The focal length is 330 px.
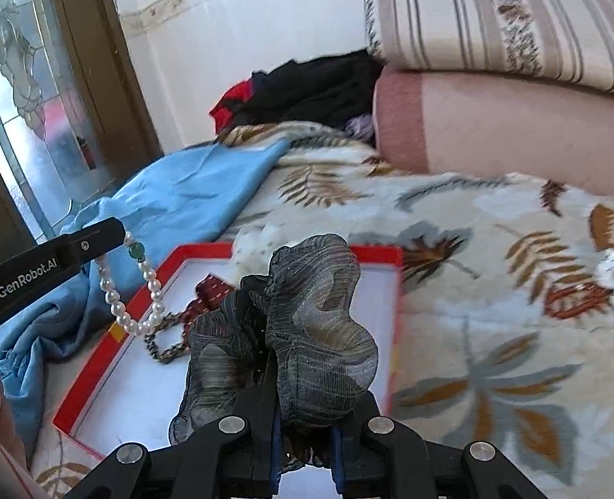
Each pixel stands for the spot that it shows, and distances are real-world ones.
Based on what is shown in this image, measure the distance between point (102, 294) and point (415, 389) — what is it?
33.6 cm

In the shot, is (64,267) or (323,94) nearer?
(64,267)

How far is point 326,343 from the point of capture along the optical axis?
0.282 ft

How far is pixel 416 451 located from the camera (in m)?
0.062

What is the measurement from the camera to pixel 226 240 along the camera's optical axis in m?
0.447

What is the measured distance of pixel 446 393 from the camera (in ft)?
0.703

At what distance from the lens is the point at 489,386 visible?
0.683 ft

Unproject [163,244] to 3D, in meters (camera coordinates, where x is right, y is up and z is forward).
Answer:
(-0.196, 0.010, 0.427)

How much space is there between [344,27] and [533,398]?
86.6 centimetres

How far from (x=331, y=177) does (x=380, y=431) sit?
0.501m

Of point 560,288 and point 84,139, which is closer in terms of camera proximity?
point 560,288

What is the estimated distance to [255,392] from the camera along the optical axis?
0.089 meters

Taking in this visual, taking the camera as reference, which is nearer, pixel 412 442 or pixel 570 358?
pixel 412 442

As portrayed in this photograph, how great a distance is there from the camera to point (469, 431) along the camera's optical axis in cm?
18.4

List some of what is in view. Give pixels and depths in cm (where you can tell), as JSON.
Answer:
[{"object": "ruffled sheer grey scrunchie", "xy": [306, 328], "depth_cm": 9.2}, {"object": "red-rimmed white box", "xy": [389, 333]}]

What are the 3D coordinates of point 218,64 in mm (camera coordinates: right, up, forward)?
(-281, 606, 935)

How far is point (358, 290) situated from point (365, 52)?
0.627 m

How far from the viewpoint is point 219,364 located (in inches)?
4.49
